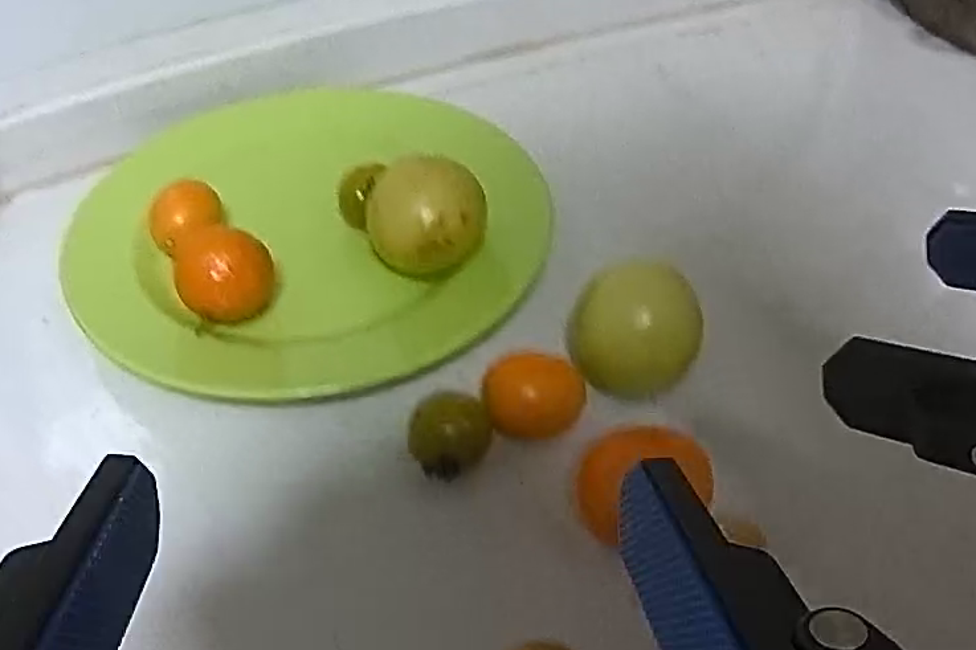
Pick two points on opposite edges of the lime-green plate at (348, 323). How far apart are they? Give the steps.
Physical size: about 21.8 cm
Opposite edges: (64, 293), (549, 197)
Size in the image = sqrt((549 - 64)^2 + (293 - 197)^2) = 494 px
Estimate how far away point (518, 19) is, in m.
0.509
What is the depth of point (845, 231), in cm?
35.9
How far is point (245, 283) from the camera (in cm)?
31.3
